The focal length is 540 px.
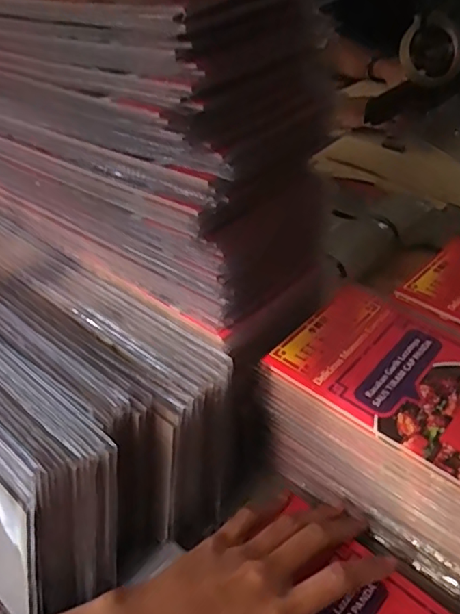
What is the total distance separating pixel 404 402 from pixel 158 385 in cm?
15.7

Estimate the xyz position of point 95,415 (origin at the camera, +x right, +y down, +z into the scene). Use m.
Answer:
(-0.080, 0.064, 0.320)

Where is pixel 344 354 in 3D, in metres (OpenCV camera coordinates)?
(0.081, 0.034, 0.375)

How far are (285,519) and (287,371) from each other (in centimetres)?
9.5

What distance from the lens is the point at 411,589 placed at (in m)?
0.32

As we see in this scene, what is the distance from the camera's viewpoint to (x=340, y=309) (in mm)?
409

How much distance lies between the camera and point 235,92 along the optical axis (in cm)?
27.7

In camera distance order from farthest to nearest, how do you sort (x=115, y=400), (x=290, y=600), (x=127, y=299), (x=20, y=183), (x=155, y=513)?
(x=20, y=183)
(x=127, y=299)
(x=155, y=513)
(x=115, y=400)
(x=290, y=600)

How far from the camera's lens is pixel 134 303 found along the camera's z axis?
39.8 cm

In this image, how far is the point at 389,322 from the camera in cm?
39.7

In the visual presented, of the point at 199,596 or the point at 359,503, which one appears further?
the point at 359,503

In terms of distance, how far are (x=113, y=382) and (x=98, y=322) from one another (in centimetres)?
6.8

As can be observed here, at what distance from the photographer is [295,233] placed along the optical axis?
1.222 ft

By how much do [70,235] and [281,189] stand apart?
0.650 ft

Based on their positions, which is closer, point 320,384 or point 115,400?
point 115,400

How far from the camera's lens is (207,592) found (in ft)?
0.96

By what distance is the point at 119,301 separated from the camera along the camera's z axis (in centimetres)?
40.2

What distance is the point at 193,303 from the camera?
1.201 ft

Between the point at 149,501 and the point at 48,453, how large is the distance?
8.2 centimetres

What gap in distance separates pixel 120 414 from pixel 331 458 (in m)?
0.14

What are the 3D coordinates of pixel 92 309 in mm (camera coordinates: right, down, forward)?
(-104, 2, 408)

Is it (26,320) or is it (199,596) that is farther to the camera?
(26,320)

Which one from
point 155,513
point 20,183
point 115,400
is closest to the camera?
point 115,400
